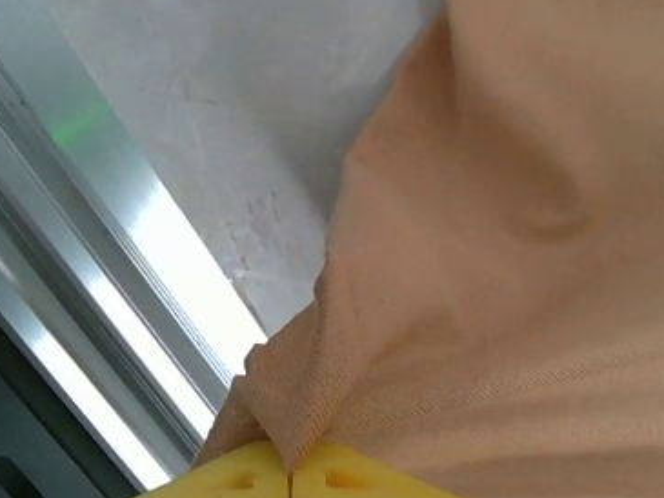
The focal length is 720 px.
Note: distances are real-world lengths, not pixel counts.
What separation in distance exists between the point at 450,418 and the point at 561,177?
53 millimetres

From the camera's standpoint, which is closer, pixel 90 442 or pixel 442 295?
pixel 442 295

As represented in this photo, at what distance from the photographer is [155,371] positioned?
176 mm

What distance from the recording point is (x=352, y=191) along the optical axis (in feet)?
0.468

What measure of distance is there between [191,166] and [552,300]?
79mm

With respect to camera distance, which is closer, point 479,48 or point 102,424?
point 479,48

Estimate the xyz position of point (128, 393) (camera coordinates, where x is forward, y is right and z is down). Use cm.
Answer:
(16.9, -4.9, 3.4)

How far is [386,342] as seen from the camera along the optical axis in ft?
0.425

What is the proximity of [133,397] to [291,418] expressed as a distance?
92mm

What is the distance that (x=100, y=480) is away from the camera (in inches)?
6.52

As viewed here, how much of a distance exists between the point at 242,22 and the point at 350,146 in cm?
3.2

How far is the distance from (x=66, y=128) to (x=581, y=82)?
108 mm

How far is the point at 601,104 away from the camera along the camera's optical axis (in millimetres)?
142

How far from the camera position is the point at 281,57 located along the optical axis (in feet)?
0.452

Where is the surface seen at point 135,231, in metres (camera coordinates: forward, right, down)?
(0.164, -0.046, -0.004)

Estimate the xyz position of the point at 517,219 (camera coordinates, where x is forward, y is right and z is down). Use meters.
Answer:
(0.150, 0.038, -0.006)

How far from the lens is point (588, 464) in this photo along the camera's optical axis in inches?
6.26

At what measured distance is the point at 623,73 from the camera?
14.1 cm

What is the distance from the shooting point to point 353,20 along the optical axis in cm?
13.7

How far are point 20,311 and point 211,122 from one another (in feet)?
0.196
